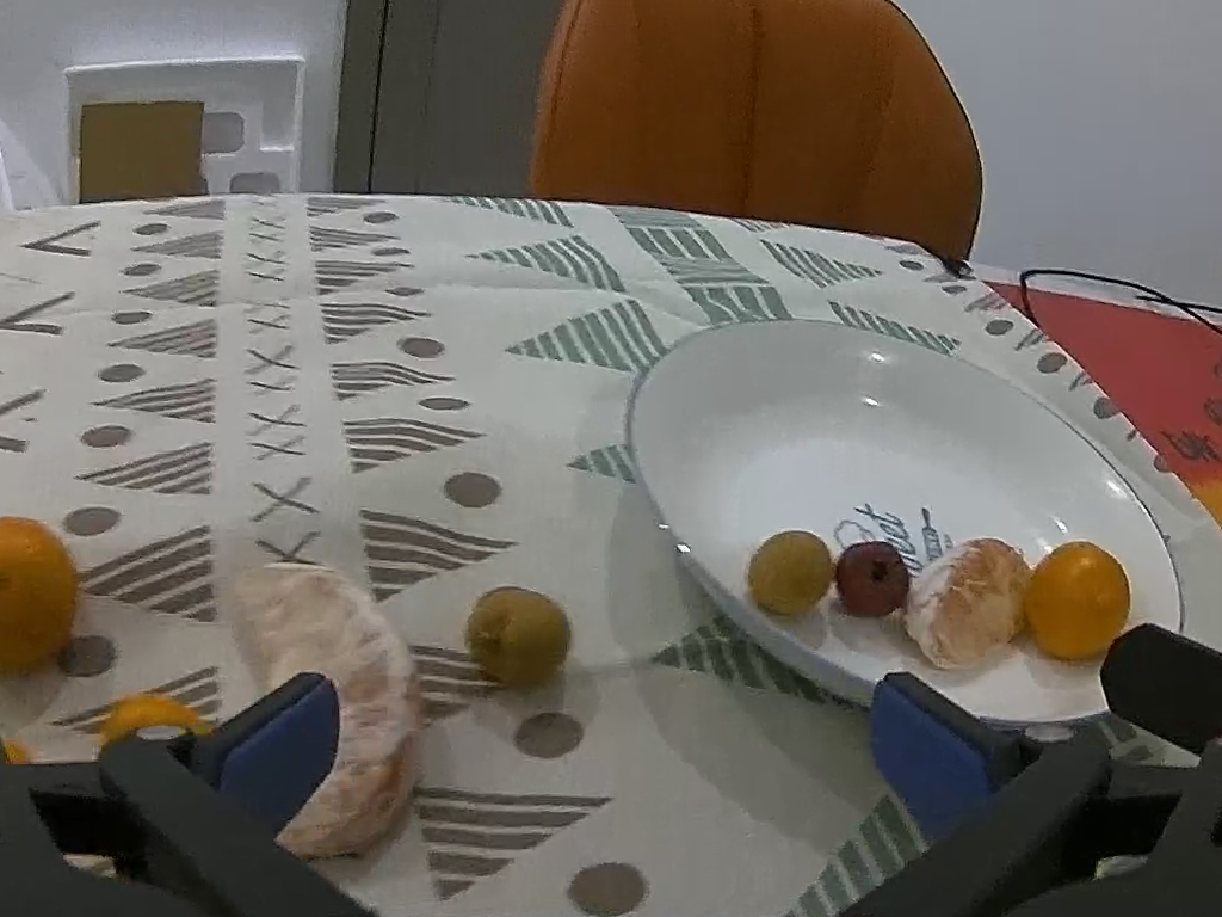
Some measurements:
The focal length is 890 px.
Query: Planning a pinch grasp on the green fruit: how wide is it (cm)? Number only.
Result: 2.8
Query: Depth-wise, the orange or the patterned tablecloth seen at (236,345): which comes first?
Result: orange
Query: I'd like the distance from the camera to the green fruit. Give it in cm. Number only.
Result: 23.3
